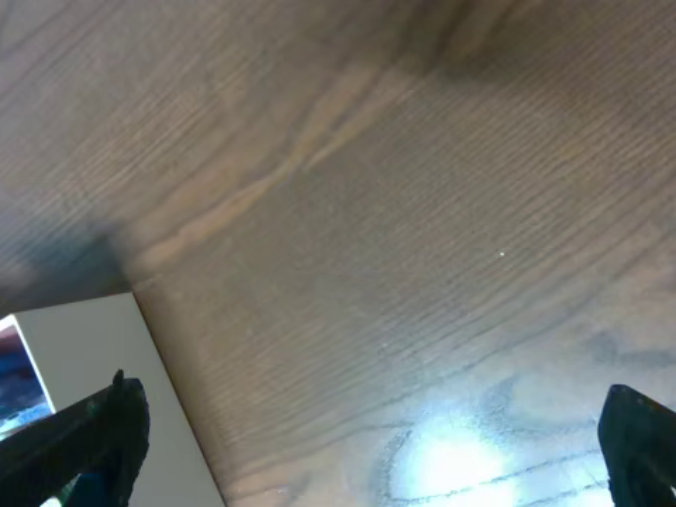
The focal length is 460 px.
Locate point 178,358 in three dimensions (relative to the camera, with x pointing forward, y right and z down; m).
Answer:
(0.354, -0.119, 0.079)

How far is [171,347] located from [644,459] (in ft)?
1.095

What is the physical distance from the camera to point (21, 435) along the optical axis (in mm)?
72

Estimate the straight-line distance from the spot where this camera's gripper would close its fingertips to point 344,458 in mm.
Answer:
240

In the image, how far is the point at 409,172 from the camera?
284mm

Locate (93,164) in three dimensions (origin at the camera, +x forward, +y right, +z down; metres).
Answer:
(0.372, -0.191, -0.070)

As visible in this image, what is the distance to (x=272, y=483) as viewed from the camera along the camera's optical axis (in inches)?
13.05

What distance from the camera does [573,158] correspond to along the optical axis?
250 mm

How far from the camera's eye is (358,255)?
11.77 inches

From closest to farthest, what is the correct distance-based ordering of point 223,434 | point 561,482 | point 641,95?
point 641,95 → point 561,482 → point 223,434

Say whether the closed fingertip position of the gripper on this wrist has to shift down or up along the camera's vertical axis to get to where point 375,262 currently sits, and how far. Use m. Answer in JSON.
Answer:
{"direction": "up", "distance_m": 0.028}

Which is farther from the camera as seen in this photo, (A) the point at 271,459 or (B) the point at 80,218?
(B) the point at 80,218

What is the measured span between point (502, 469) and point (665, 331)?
0.413 feet

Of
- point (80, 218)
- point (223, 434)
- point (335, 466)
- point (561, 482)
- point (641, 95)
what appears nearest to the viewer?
point (641, 95)

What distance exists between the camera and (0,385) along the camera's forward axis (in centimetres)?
30.3

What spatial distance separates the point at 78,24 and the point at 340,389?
0.345 metres

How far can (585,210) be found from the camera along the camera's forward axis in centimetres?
24.9

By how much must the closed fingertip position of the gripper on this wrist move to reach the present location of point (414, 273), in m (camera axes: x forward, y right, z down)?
(0.192, 0.042, -0.022)

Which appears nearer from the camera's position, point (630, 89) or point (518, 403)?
point (630, 89)

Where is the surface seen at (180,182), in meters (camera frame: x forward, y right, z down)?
(0.344, -0.114, -0.052)

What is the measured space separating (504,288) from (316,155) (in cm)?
14.8

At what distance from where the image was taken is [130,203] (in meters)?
0.362

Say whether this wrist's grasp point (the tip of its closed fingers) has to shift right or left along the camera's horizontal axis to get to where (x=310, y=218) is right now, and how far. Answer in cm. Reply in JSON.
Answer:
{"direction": "left", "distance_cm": 2.5}

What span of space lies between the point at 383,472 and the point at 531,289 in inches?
6.10

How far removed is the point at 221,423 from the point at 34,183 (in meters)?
0.252

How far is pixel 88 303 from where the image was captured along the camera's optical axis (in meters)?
0.325

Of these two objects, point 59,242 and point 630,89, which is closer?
point 630,89
